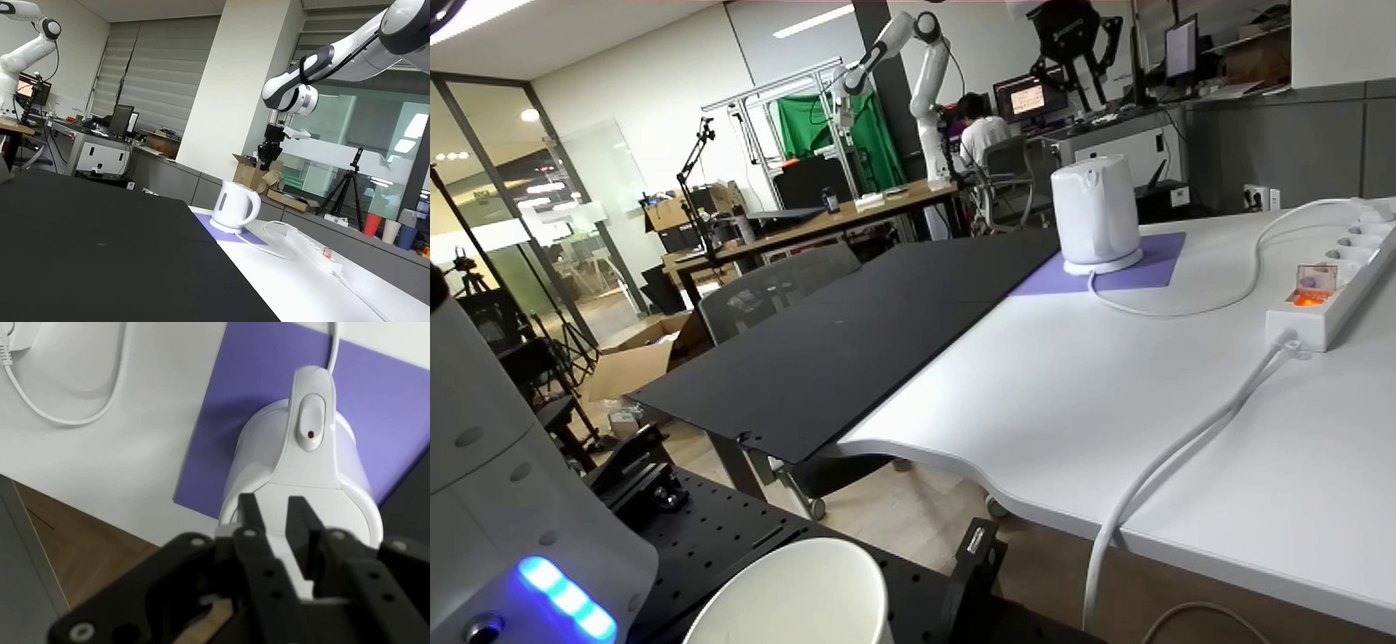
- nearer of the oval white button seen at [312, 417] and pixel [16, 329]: The oval white button seen at [312, 417].
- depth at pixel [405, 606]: 87 mm.
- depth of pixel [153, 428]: 453 mm.
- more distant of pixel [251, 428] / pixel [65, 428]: Pixel [65, 428].
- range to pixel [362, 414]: 398 mm.
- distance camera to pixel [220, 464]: 457 mm.
